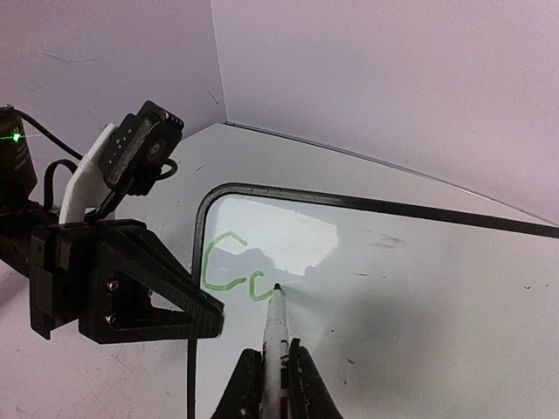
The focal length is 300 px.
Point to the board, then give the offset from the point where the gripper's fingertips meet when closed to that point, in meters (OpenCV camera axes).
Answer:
[410,287], offset (0.064, -0.014, 0.036)

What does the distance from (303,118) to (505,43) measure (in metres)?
0.453

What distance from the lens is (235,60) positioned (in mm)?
688

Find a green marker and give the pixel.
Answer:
(276, 314)

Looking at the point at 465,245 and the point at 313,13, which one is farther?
the point at 313,13

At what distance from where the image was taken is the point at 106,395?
0.234 meters

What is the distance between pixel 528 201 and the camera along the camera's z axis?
0.411 meters

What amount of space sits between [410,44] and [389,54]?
0.046 m

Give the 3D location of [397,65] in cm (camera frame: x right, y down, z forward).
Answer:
(22.2, -25.8, 46.1)

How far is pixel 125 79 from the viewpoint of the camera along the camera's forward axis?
0.543 m

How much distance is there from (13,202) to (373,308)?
23.1cm

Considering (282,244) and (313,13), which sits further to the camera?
(313,13)

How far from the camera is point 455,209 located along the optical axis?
1.392 feet

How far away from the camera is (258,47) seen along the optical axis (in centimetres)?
62.4

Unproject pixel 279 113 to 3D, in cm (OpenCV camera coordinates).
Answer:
(1.5, -23.3, 69.7)

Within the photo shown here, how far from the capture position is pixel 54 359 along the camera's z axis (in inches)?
10.28

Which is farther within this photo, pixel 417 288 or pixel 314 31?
pixel 314 31

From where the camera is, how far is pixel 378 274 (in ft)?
0.439

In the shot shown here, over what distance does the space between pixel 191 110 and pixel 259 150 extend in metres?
0.237
